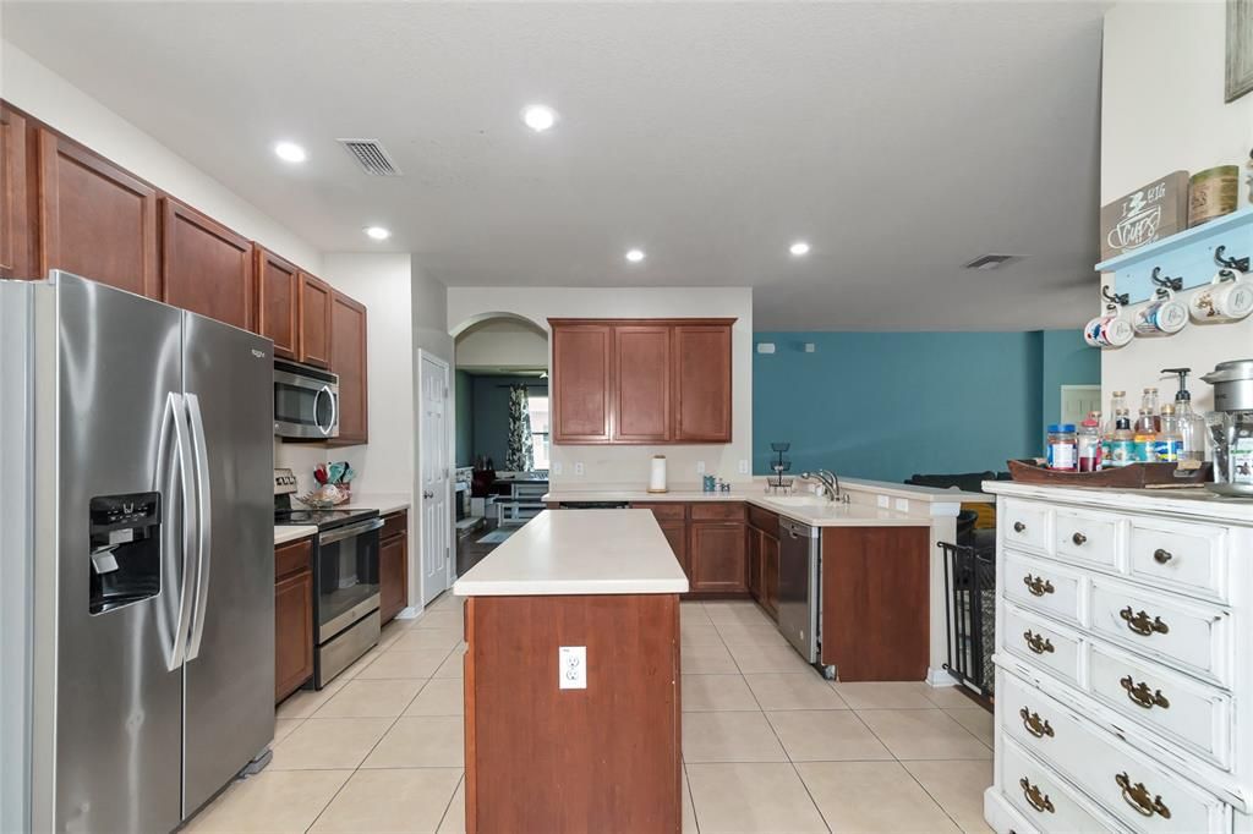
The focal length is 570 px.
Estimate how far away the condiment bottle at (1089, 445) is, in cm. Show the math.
Opposite edges: (1089, 411), (1089, 472)
Actual size ≈ 17.2 cm
Size in pixels = 472 - 411 = 61 px
Distance = focal length · actual size / size in pixels = 570 · 17.2 / 61 = 160.7 cm
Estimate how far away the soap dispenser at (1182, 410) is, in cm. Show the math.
Opposite edges: (1176, 367), (1195, 463)
Actual size ≈ 24.8 cm
Size in pixels = √((1195 - 1176)² + (463 - 367)²) = 98 px
Distance = focal length · actual size / size in pixels = 570 · 24.8 / 98 = 144.2 cm
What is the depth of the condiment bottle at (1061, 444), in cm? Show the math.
Opposite edges: (1061, 423), (1061, 471)
Actual size ≈ 14.0 cm
Size in pixels = 471 - 423 = 48 px
Distance = focal length · actual size / size in pixels = 570 · 14.0 / 48 = 166.2 cm
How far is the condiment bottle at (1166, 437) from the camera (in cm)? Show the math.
Opposite edges: (1168, 404), (1168, 461)
Actual size ≈ 14.8 cm
Size in pixels = 461 - 404 = 57 px
Distance = focal length · actual size / size in pixels = 570 · 14.8 / 57 = 148.0 cm
